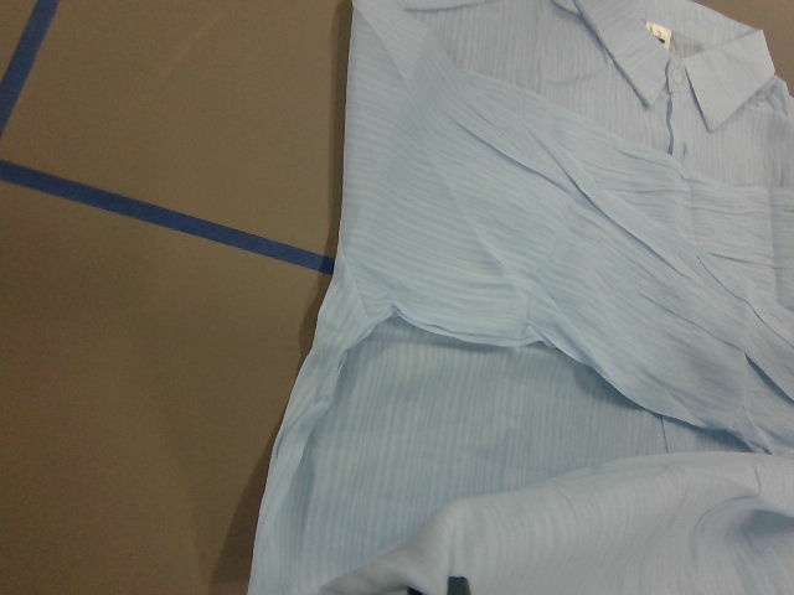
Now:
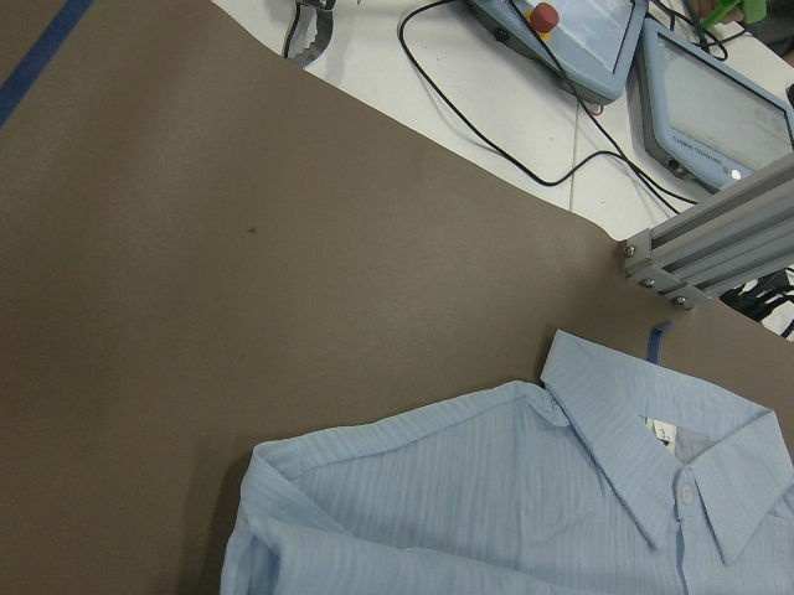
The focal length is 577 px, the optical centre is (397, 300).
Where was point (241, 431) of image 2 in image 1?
out of view
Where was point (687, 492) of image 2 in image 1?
[677, 75]
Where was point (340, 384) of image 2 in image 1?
out of view
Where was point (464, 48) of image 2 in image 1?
out of view
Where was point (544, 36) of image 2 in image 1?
out of view
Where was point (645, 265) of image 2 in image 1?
out of view
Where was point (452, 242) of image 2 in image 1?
out of view
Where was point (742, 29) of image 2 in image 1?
out of view
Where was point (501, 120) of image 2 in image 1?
out of view
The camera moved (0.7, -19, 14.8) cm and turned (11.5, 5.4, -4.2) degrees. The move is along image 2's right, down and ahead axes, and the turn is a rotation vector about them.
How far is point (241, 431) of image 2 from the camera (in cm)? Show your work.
Same point in image 1: out of view, so can't triangulate
Estimated depth ≈ 25.4 cm
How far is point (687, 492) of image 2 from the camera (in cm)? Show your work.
Same point in image 1: (677, 75)
Lens distortion: small
With the camera's turn undone = (677, 75) rotated by (-11.5, -5.4, 4.2) degrees = (611, 223)
Disparity in y = 223 - 492 = -269 px
Pixels from centre = 223 - 300 = -77 px
Depth = (focal length × move down - pixels from centre × move ahead) / disparity = (577 × (-19) - (-77) × 14.8) / (-269) = (-10963 - (-1139.6)) / (-269) = -9823.4 / (-269) = 36.5 cm
